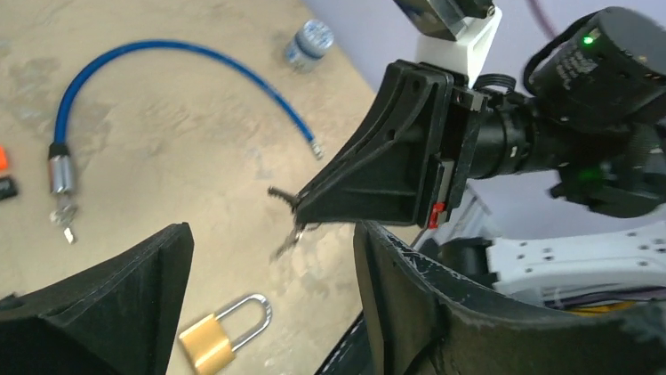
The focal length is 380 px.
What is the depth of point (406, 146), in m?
0.24
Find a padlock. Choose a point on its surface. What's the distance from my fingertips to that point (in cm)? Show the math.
Where the fingertips would meet: at (274, 229), depth ≈ 14.8 cm
Padlock: at (209, 346), depth ≈ 41.9 cm
Ahead = object depth - fingertip depth = 41.9 - 14.8 = 27.1 cm
Right of the fingertips ≈ -8.6 cm
Down from the fingertips ≈ 17.4 cm
Distance = sqrt(ahead^2 + right^2 + down^2) = sqrt(27.1^2 + (-8.6)^2 + 17.4^2) = 33.3 cm
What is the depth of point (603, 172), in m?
0.26
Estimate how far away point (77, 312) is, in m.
0.07
